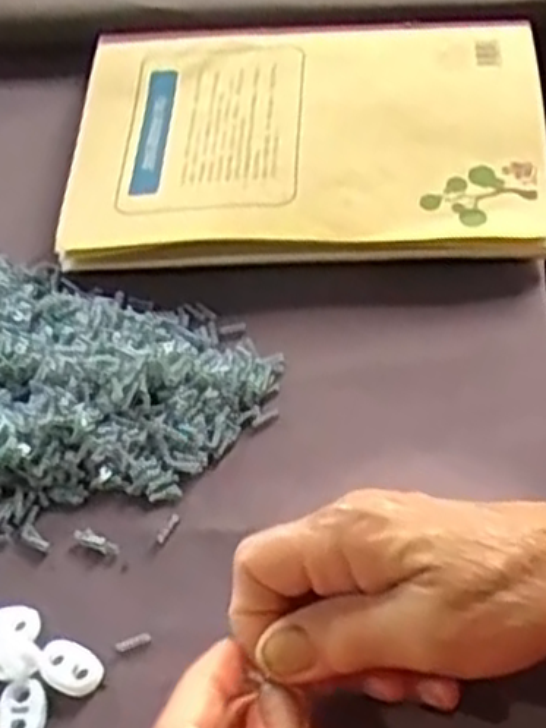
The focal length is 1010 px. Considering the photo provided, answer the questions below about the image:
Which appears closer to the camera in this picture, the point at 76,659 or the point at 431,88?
the point at 76,659

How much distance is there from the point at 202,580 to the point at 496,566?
0.395 feet

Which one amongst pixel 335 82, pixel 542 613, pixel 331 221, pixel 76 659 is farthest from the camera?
pixel 335 82

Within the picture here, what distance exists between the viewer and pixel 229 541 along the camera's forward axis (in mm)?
357

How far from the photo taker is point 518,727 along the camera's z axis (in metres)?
0.309

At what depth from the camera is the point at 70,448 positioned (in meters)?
0.378

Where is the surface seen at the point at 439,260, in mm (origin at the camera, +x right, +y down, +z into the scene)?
(70, -43, 419)

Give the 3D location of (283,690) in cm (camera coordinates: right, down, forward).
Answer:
(0.3, 9.6, 29.1)

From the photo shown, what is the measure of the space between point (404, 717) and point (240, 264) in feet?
0.653

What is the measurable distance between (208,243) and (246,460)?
98 mm

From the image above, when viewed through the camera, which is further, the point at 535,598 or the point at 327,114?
the point at 327,114

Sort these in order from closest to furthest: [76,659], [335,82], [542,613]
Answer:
[542,613], [76,659], [335,82]

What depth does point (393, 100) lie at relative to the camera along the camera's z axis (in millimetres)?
460

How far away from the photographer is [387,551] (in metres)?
0.276

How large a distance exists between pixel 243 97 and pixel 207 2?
83 millimetres

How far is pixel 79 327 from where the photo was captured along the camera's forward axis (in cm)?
40.8

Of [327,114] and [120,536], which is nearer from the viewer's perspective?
[120,536]

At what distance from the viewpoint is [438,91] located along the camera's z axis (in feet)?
1.499

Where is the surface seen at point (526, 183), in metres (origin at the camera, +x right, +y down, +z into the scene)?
(0.107, -0.076, 0.426)

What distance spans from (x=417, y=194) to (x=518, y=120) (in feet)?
0.201

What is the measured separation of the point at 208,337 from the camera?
16.20 inches

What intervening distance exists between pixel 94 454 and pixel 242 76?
20.3 centimetres

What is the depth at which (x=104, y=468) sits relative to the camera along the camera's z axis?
0.376 meters
